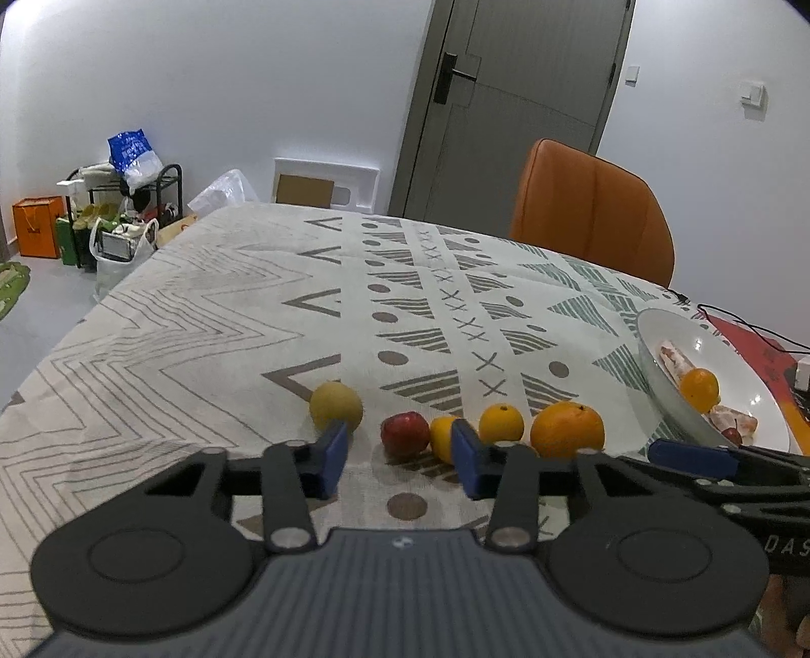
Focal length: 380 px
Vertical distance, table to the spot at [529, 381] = 0 cm.
